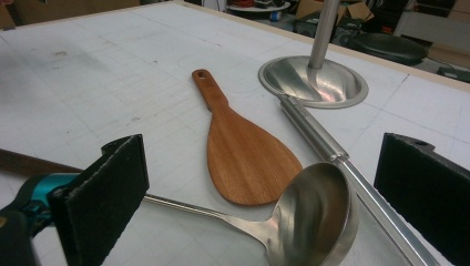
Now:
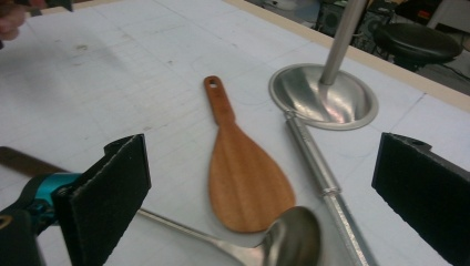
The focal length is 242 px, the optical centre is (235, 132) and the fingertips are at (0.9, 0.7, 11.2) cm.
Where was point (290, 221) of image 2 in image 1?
[305, 182]
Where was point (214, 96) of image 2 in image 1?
[204, 86]
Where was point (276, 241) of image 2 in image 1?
[291, 207]
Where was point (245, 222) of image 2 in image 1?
[253, 195]
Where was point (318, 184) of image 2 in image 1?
[324, 153]
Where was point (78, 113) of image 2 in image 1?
[57, 110]
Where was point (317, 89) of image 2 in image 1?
[306, 76]
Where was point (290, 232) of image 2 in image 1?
[307, 194]
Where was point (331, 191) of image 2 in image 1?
[339, 156]
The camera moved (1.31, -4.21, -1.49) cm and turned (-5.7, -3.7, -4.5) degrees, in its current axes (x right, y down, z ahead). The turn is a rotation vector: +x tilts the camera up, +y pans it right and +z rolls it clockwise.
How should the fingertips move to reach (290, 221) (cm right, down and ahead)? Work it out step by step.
Match in image 1: (305, 182)
Lens distortion: small
With the camera's turn undone = (305, 182) rotated by (5.7, 3.7, 4.5) degrees = (318, 164)
Shift in y = 164 - 221 = -57 px
Pixels from centre = 164 - 132 = 32 px
Depth = (focal length · move down - pixels from centre · move ahead) / shift = (242 · (-4.21) - 32 · (-1.49)) / (-57) = (-1018.82 - (-47.68)) / (-57) = -971.14 / (-57) = 17.0 cm
Right of the camera = (x - centre x) · depth / focal length = (290 - 235) · 17.0 / 242 = 3.9 cm
Down from the camera = (y - centre y) · depth / focal length = (221 - 132) · 17.0 / 242 = 6.3 cm
Offset = (right, down, depth) - fingertips = (3.9, 6.3, 17.0) - (0.9, 0.7, 11.2) = (3.0, 5.6, 5.8) cm
If I closed now, would that point be between the fingertips? no
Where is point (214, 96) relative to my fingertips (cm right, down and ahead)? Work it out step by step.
Match in image 1: (204, 86)
Lens distortion: small
With the camera's turn undone = (204, 86) rotated by (5.7, 3.7, 4.5) degrees = (224, 59)
Shift in y = 59 - 96 = -37 px
Pixels from centre = 59 - 132 = -73 px
Depth = (focal length · move down - pixels from centre · move ahead) / shift = (242 · (-4.21) - (-73) · (-1.49)) / (-37) = (-1018.82 - 108.77) / (-37) = -1127.59 / (-37) = 30.5 cm
Right of the camera = (x - centre x) · depth / focal length = (214 - 235) · 30.5 / 242 = -2.6 cm
Down from the camera = (y - centre y) · depth / focal length = (96 - 132) · 30.5 / 242 = -4.5 cm
Offset = (right, down, depth) - fingertips = (-2.6, -4.5, 30.5) - (0.9, 0.7, 11.2) = (-3.5, -5.2, 19.3) cm
If I closed now, would that point be between the fingertips? no
